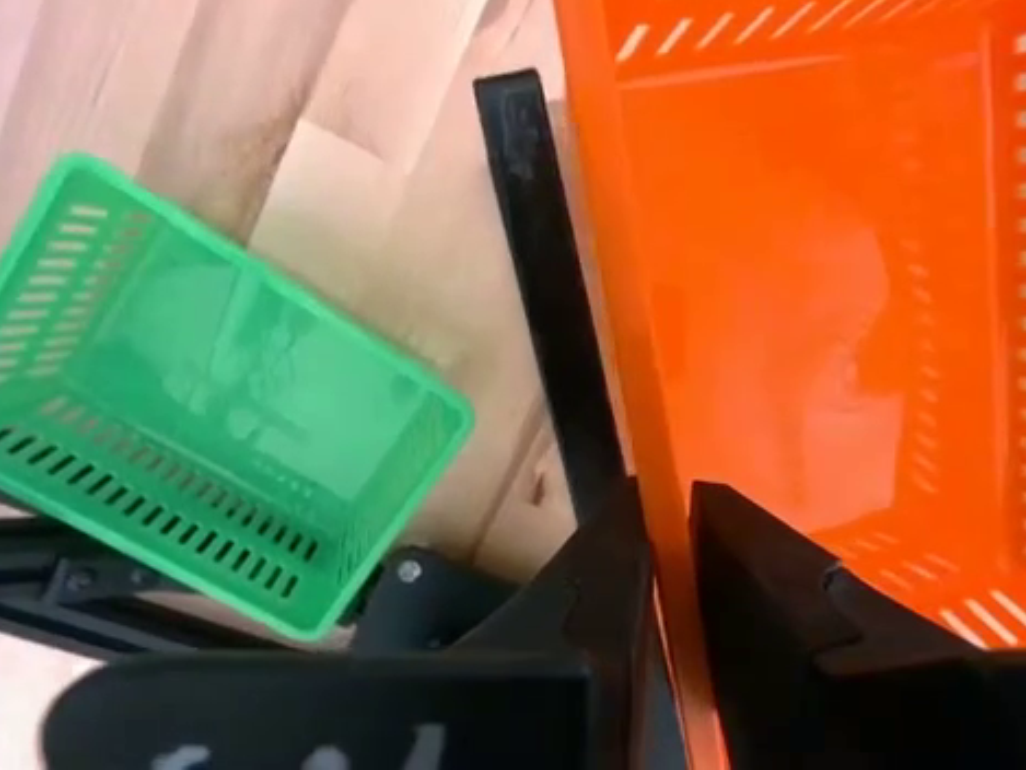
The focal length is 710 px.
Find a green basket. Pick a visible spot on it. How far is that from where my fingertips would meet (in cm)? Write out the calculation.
Where the fingertips would meet: pixel (677, 502), depth ≈ 10.9 cm
Green basket: pixel (156, 390), depth ≈ 28.7 cm
Ahead = object depth - fingertip depth = 28.7 - 10.9 = 17.8 cm
Right of the fingertips ≈ -19.5 cm
Down from the fingertips ≈ -1.5 cm
Straight-line distance = √(ahead² + right² + down²) = √(17.8² + (-19.5)² + (-1.5)²) = 26.4 cm
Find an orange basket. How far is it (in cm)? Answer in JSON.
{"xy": [952, 219], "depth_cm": 20.7}
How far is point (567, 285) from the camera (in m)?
0.122
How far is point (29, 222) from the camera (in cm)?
21.7
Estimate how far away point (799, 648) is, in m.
0.065
